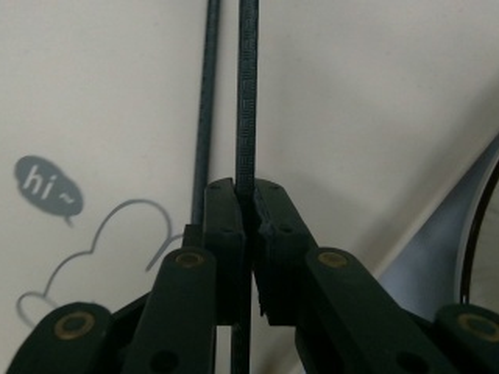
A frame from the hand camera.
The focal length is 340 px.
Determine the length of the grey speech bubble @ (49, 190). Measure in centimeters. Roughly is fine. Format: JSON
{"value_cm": 3}
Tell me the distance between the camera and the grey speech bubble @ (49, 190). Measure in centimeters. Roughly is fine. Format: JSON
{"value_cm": 13}
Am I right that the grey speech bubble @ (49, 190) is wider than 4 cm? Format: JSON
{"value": false}
